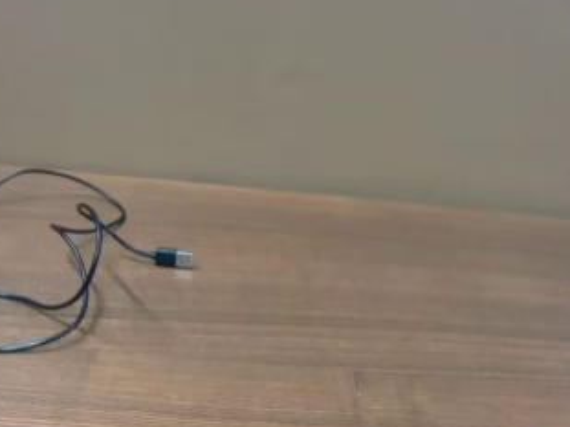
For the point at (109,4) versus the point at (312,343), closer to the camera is the point at (312,343).
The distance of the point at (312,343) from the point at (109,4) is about 36.8 cm.
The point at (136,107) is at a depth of 59.9 cm.
